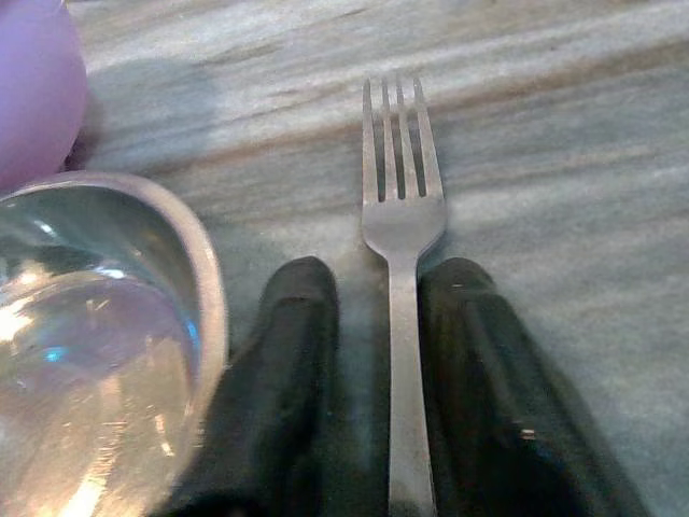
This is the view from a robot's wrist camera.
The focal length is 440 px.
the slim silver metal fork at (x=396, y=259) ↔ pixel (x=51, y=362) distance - 9.3 centimetres.
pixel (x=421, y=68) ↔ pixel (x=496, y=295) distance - 9.0 centimetres.
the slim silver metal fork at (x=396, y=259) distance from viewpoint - 10.1 centimetres.
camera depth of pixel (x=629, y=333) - 8.1 centimetres.
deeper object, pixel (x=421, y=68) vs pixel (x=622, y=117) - Pixel (x=421, y=68).
